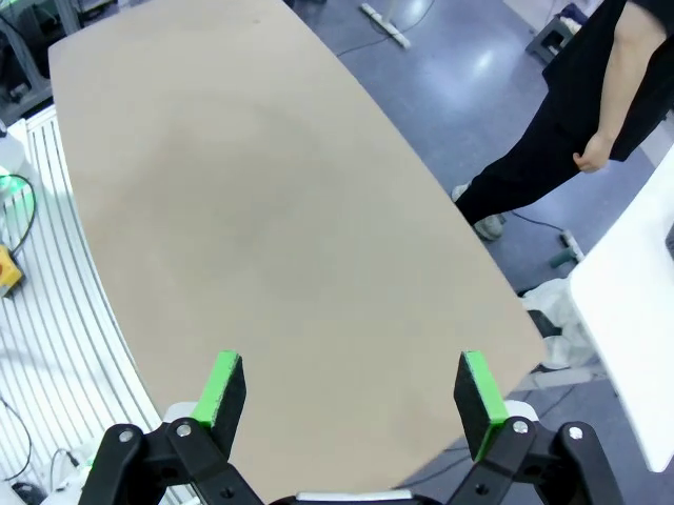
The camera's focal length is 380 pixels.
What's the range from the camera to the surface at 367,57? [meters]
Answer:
2.03 m
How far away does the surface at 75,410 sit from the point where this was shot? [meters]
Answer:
0.56 m
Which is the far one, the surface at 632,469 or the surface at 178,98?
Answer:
the surface at 632,469
